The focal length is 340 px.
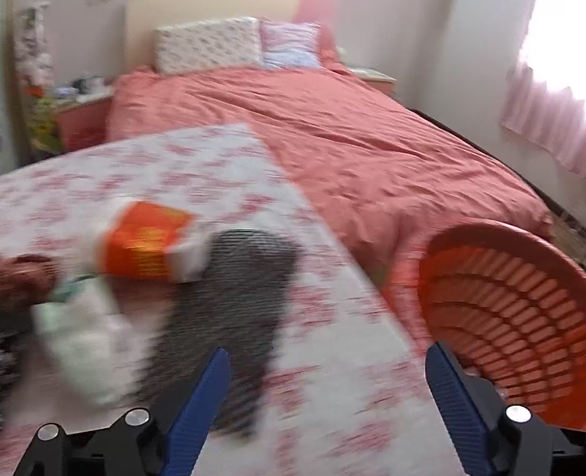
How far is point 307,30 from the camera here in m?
2.114

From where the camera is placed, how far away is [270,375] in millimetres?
187

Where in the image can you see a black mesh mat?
(233, 311)

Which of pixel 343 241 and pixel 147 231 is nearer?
pixel 147 231

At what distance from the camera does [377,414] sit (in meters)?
0.170

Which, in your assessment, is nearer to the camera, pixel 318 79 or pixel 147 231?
pixel 147 231

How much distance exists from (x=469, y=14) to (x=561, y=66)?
1018 millimetres

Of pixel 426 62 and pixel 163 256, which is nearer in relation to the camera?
pixel 163 256

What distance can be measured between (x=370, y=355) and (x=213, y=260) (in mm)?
137

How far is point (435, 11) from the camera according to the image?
2.423 meters

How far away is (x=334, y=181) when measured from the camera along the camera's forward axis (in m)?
0.864

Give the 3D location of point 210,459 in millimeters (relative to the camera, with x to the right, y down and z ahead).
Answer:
(-46, 113, 144)

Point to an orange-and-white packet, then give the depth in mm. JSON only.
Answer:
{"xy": [147, 246], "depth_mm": 218}

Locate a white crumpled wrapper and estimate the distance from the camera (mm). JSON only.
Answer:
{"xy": [83, 338], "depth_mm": 162}

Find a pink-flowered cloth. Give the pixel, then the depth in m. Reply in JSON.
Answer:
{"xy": [73, 190], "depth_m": 0.334}

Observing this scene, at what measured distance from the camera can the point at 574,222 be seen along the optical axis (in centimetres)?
171.9

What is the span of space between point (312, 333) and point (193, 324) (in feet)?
0.258

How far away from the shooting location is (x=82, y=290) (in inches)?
6.85

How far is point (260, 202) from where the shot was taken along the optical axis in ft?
1.081

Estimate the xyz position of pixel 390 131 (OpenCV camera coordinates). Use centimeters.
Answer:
(38.7, -44.1, 128.4)

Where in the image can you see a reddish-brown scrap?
(12,272)

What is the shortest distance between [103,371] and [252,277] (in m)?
0.126
